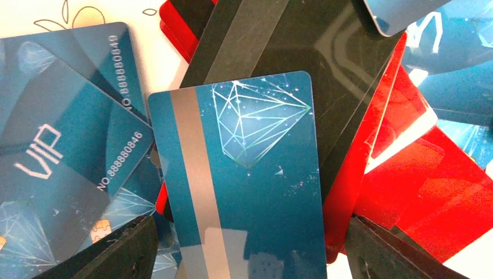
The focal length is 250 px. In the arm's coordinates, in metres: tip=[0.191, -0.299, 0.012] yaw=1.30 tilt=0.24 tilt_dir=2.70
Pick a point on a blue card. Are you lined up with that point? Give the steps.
Blue card: at (255, 168)
Where the gripper would land: (252, 229)
Error right in the picture ≈ 0.001 m
Error up in the picture ≈ 0.027 m
Picture right, in the arm's axes = (cos(yaw), sin(yaw)) = (cos(1.30), sin(1.30)) = (0.267, 0.964)
Picture up, in the arm's axes = (-sin(yaw), cos(yaw)) = (-0.964, 0.267)
Move = error right · picture right + error up · picture up = 0.001 · (0.267, 0.964) + 0.027 · (-0.964, 0.267) = (-0.026, 0.008) m
New position = tip + move = (0.191, -0.299) + (-0.026, 0.008) = (0.165, -0.291) m
Length of the move = √((-0.026)² + 0.008²) = 0.027 m
Lined up (within 0.02 m)? 0.027 ≥ 0.02, so no
